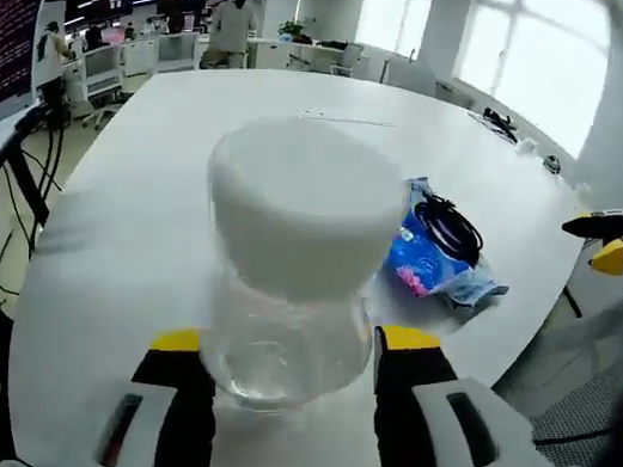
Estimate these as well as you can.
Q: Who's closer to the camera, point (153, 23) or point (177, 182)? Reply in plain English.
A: Should be point (177, 182).
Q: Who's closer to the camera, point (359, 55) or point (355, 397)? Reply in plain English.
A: Should be point (355, 397).
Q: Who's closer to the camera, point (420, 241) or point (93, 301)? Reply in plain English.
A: Should be point (93, 301).
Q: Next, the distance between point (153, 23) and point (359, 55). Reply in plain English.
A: Roughly 3.119 meters.
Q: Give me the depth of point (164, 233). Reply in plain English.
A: Somewhere near 0.238 meters.
